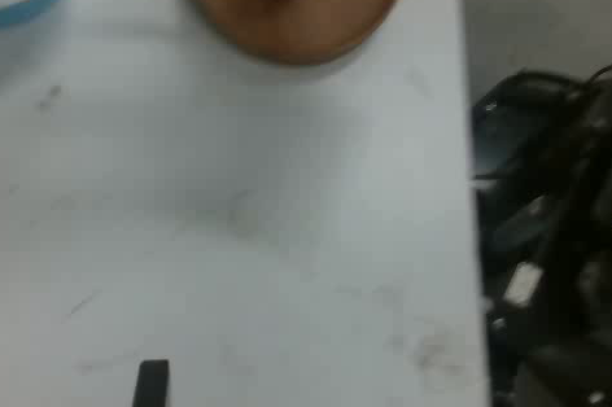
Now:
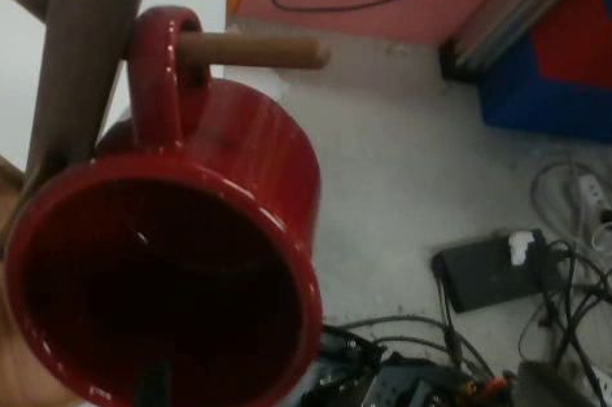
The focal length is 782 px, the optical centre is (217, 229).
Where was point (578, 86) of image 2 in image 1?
out of view
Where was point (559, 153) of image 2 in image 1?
out of view
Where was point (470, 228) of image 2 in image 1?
out of view
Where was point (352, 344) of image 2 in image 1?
[567, 91]
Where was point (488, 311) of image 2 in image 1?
out of view
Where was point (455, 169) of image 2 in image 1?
out of view
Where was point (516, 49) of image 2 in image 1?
out of view
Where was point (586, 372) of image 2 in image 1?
out of view
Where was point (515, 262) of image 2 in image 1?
out of view
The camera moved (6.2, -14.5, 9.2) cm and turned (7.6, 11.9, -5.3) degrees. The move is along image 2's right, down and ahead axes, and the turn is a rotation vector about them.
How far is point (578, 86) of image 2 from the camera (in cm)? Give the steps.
Same point in image 1: out of view, so can't triangulate
Depth ~ 129.6 cm
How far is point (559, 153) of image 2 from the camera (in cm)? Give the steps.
Same point in image 1: out of view, so can't triangulate
Depth ~ 142.4 cm
